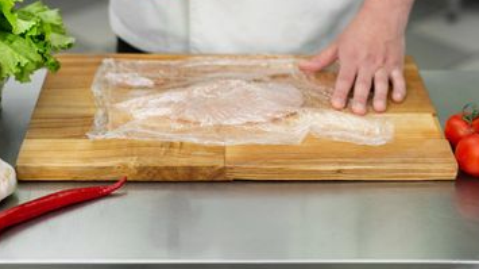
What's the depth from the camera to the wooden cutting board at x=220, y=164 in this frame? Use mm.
1173 mm

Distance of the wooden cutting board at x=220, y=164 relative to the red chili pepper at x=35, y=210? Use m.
0.169 m

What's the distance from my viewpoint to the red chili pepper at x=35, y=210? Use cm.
111.9 cm

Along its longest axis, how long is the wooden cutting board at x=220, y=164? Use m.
0.383 m

